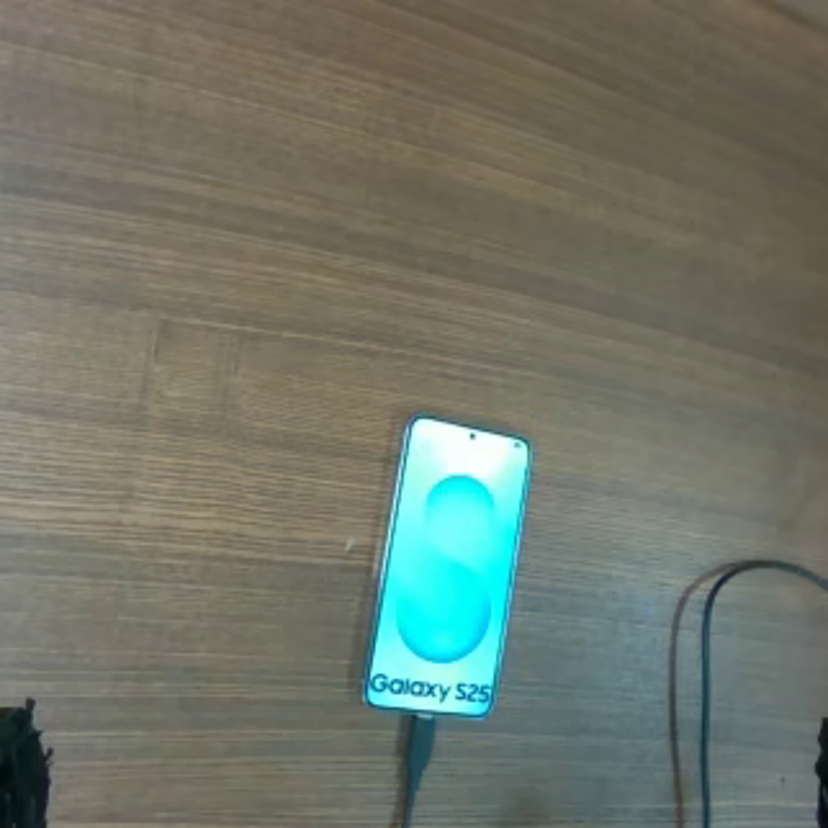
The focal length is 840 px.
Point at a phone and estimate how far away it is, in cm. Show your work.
Position in the image: (461, 474)
Endpoints: (427, 710), (470, 428)
Size in pixels = √((470 - 427)² + (710 - 428)²) = 285 px
Actual size ≈ 14.3 cm
Distance from the camera = focal length · actual size / size in pixels = 840 · 14.3 / 285 = 42.1 cm
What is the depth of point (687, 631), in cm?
48.7
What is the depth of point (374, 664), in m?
0.404
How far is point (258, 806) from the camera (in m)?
0.386
